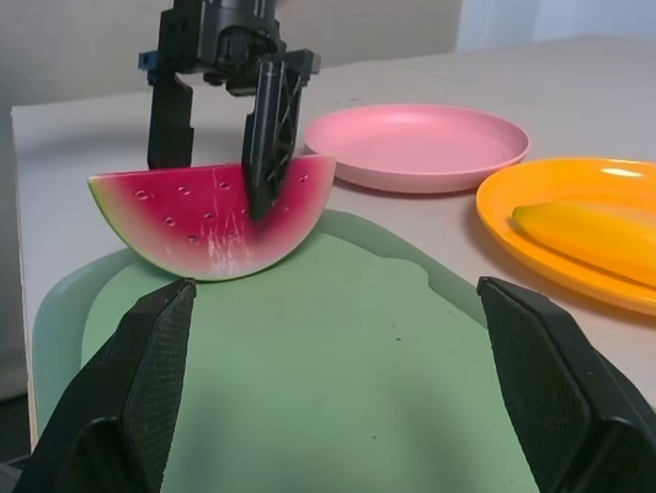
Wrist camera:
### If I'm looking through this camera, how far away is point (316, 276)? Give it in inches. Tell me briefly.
Along the camera's viewing axis, point (316, 276) is 11.0 in out.

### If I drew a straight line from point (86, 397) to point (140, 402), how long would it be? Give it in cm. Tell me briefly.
Point (86, 397) and point (140, 402) are 0.9 cm apart.

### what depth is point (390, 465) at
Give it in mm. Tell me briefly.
In this image, the depth of point (390, 465) is roughly 176 mm.

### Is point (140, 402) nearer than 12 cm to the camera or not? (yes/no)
Yes

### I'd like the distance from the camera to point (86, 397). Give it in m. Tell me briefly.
Point (86, 397) sits 0.079 m from the camera.

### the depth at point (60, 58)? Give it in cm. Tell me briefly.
Point (60, 58) sits 83.8 cm from the camera.

